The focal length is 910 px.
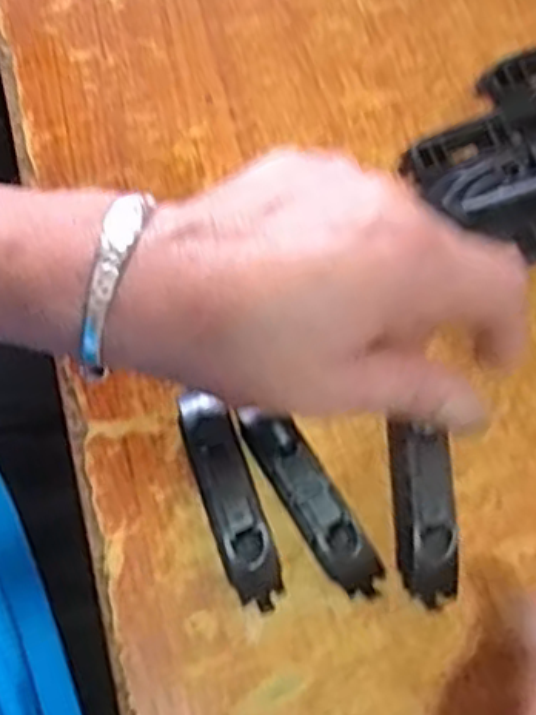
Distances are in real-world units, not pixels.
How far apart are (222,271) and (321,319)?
31 millimetres

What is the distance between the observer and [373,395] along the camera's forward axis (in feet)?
0.947

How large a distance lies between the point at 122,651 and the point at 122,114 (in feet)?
0.670

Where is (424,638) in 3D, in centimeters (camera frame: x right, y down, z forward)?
(5.2, 9.4, 33.8)

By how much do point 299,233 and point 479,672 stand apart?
171mm

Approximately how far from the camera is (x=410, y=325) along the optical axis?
0.907 ft

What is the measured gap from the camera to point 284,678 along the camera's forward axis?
13.02 inches

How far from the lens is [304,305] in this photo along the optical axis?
10.22 inches

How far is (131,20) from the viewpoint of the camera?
0.374 metres

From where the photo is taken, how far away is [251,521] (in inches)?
12.74

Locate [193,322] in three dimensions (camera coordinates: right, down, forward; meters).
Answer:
(-0.021, -0.010, 0.256)

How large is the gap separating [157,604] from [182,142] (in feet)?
0.580

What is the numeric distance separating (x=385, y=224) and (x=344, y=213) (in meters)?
0.012

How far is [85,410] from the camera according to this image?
0.341 metres

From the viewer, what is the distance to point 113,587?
0.330m

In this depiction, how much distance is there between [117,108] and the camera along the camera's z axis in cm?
36.6

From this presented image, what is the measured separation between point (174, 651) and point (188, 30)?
0.246 metres

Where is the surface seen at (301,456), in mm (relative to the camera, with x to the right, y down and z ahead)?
(10, 33, 326)
